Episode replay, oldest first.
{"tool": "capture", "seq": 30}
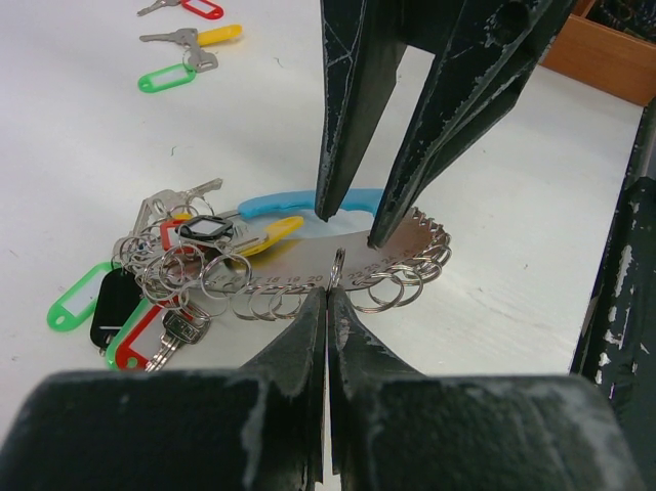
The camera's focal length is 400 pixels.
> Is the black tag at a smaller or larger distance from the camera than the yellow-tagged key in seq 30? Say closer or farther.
closer
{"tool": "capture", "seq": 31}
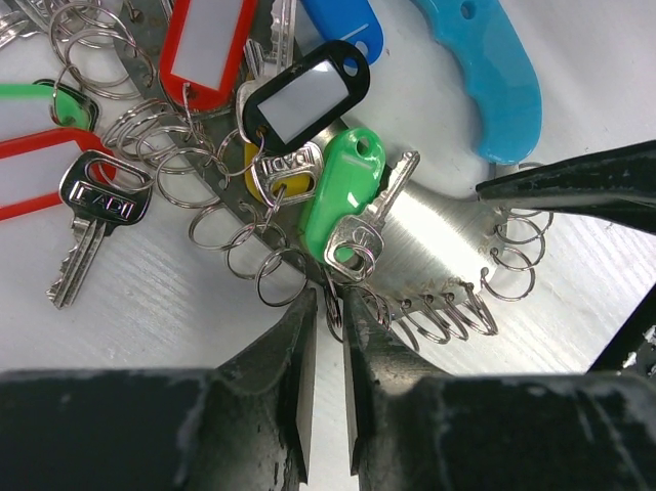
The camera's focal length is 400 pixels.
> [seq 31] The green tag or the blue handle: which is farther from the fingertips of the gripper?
blue handle
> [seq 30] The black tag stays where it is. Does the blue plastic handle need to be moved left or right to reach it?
left
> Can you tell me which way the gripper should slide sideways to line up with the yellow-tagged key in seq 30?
left
